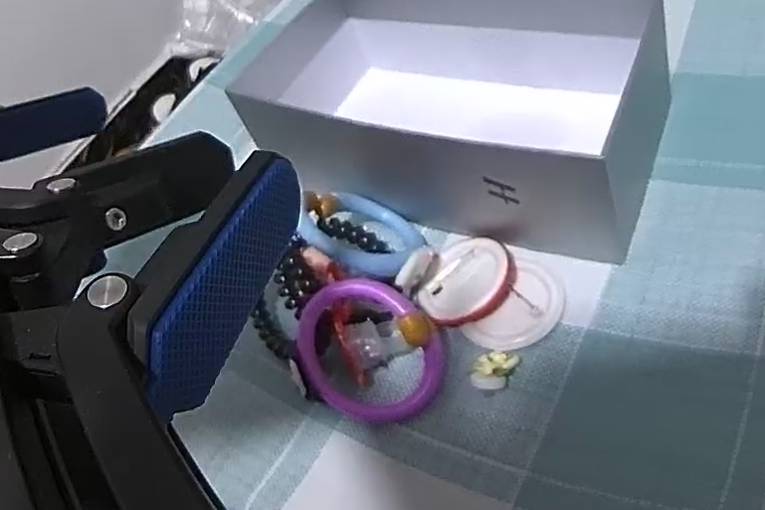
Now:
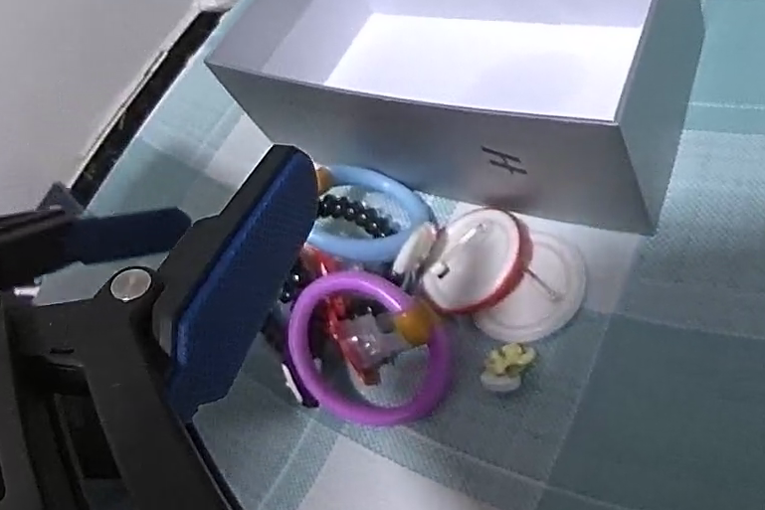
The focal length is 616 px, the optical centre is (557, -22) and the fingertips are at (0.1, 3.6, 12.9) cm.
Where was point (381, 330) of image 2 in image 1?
[380, 335]
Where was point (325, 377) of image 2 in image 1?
[327, 375]
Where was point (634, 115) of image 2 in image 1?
[615, 157]
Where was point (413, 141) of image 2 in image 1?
[414, 173]
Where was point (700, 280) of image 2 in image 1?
[663, 303]
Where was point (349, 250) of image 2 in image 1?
[358, 261]
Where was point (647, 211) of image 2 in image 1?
[619, 242]
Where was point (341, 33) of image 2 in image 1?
[344, 80]
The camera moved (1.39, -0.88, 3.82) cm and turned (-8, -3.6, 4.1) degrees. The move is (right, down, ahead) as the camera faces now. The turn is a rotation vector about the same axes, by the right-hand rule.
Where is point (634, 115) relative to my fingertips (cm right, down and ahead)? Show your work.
Same point in image 1: (615, 157)
Lens distortion: small
With the camera's turn undone = (615, 157) rotated by (8, 3.6, -4.1) degrees = (661, 62)
Parallax in y = 62 − 115 = -53 px
Pixels from centre = 62 − (-22) = 84 px
Depth = (focal length × move down − pixels from centre × move ahead) / parallax = (616 × (-0.88) − 84 × 3.82) / (-53) = (-542.08 − 320.88) / (-53) = -862.96 / (-53) = 16.3 cm
Right of the camera = (x − centre x) × depth / focal length = (634 − 557) × 16.3 / 616 = 2.0 cm
Down from the camera = (y − centre y) × depth / focal length = (115 − (-22)) × 16.3 / 616 = 3.6 cm
From the fingertips = (right, down, depth) − fingertips = (2.0, 3.6, 16.3) − (0.1, 3.6, 12.9) = (1.9, 0.0, 3.4) cm
Between the fingers? no
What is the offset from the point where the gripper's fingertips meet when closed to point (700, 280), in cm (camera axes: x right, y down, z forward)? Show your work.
Same point in image 1: (663, 303)
Lens distortion: too large to triangulate
Estimated depth ≈ 17.1 cm
Right of the camera ≈ 4.4 cm
Down from the camera ≈ 9.4 cm
From the fingertips = (right, down, depth) − fingertips = (4.4, 9.4, 17.1) − (0.1, 3.6, 12.9) = (4.3, 5.8, 4.2) cm
Between the fingers? no
